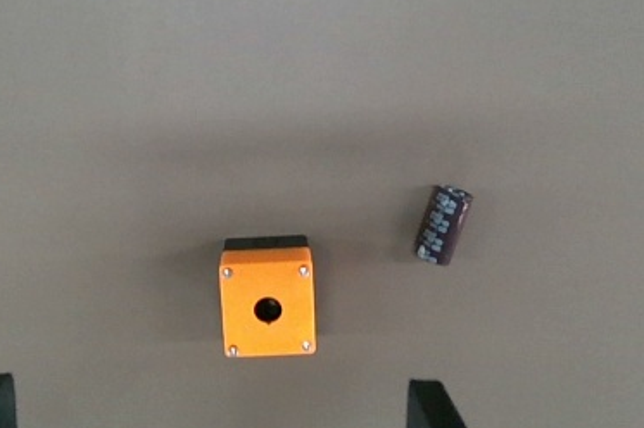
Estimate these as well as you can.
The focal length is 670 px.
forward gap from the fingertips along the gripper's pointing direction to the orange block (cm) ... 34.7
lateral correction for the orange block ... right
